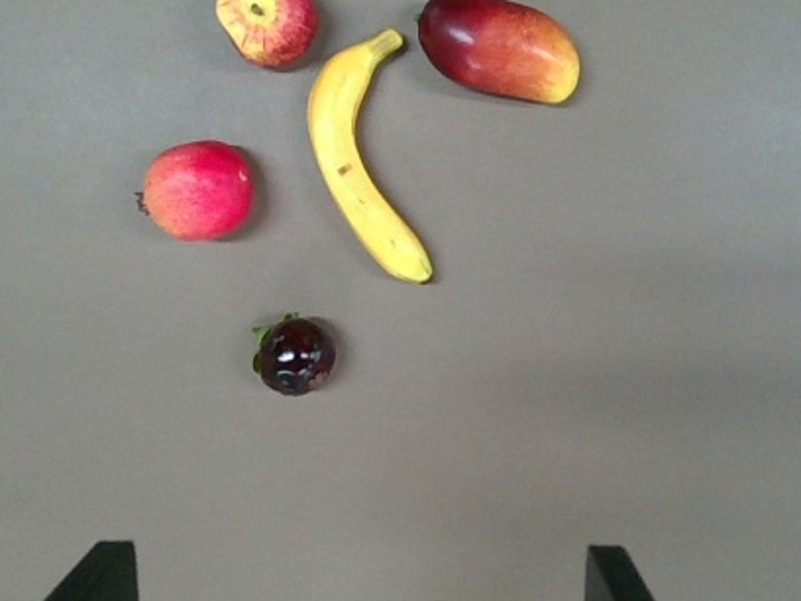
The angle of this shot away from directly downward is 10 degrees.
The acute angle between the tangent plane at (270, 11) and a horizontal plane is 5 degrees.
